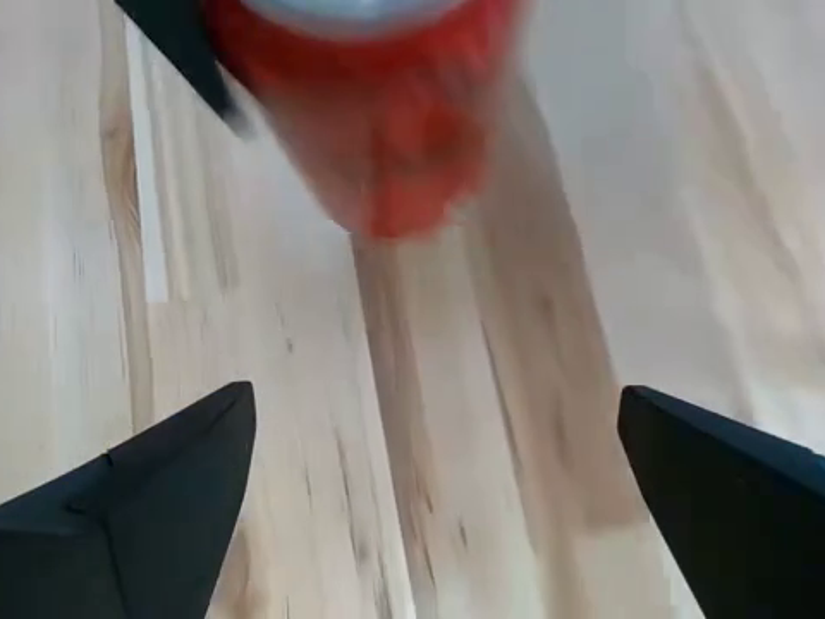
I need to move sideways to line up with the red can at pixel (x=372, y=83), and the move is 0.6 inches to the left.
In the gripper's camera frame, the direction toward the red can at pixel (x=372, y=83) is up.
